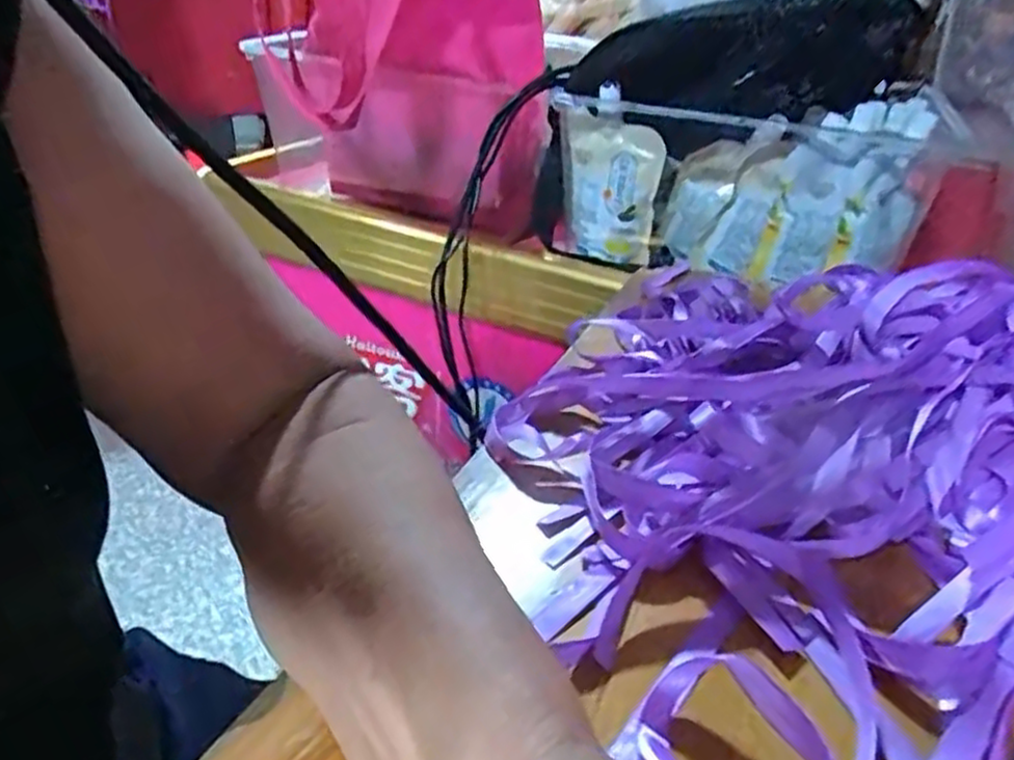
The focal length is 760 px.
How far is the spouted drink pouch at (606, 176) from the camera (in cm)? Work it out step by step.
Endpoints: (614, 115), (614, 263)
True size ≈ 11.7 cm
Size in the image = 263 − 115 = 148 px
Distance from the camera = focal length × true size / size in the image = 760 × 11.7 / 148 = 60.1 cm
